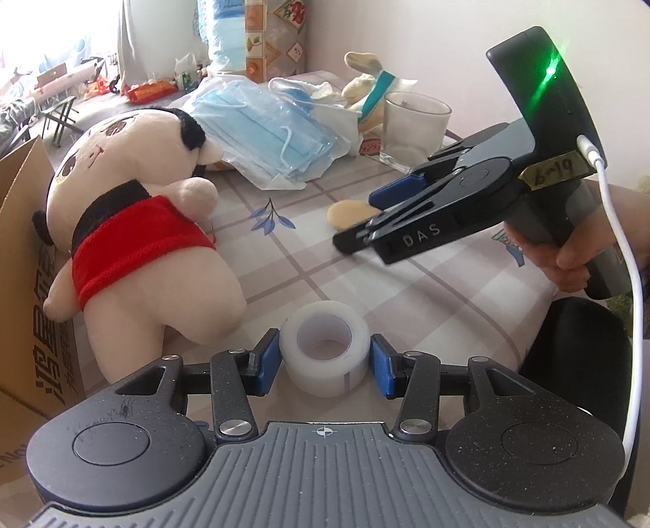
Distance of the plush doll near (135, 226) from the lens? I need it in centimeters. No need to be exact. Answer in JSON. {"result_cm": 14}
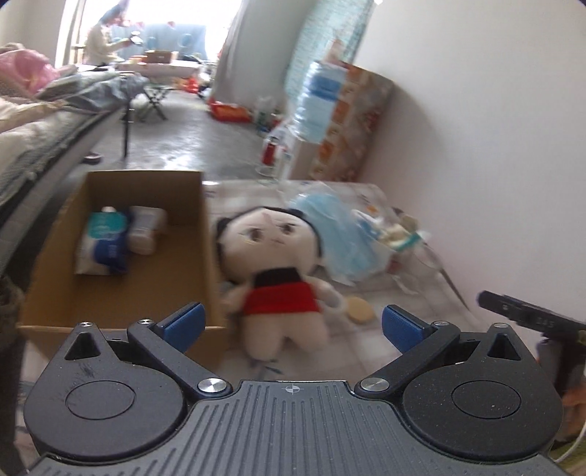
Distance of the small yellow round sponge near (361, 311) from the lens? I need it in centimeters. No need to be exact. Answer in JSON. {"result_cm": 41}
